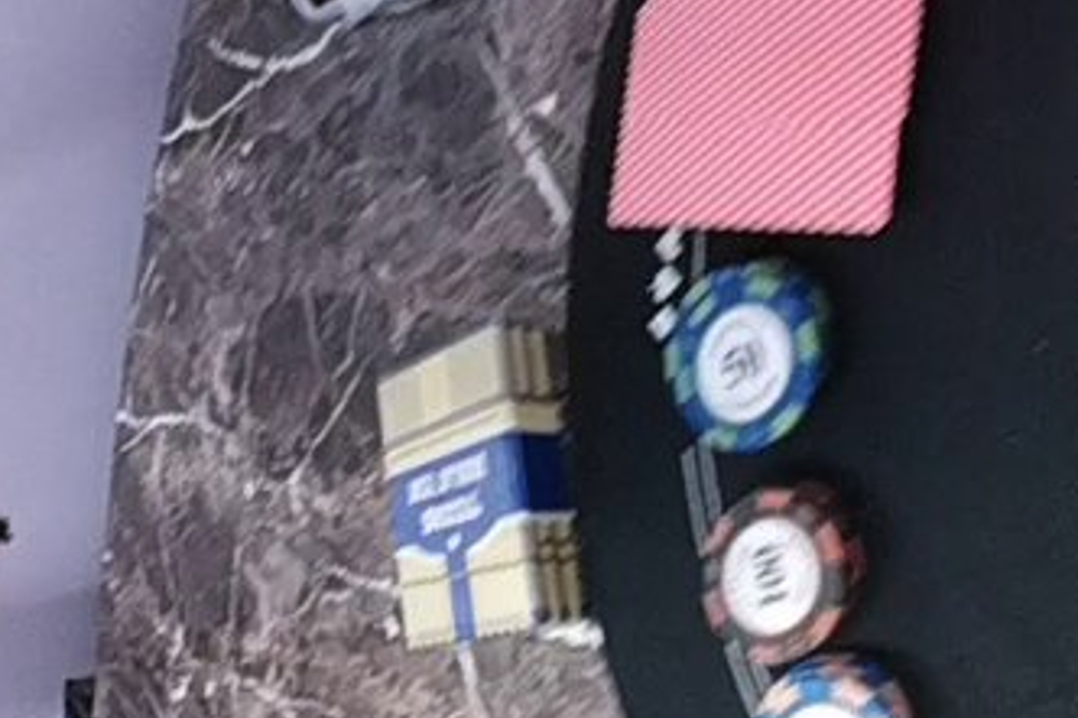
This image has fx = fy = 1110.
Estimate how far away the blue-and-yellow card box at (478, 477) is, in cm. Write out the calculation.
True size ≈ 8.9 cm
Edges: (467, 334), (491, 635)
Size in pixels = √((491 − 467)² + (635 − 334)²) = 302 px
Depth = focal length × true size ÷ size in pixels = 1110 × 8.9 ÷ 302 = 32.7 cm
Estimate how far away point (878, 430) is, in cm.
24.7
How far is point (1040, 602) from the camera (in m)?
0.21
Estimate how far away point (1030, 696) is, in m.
0.21
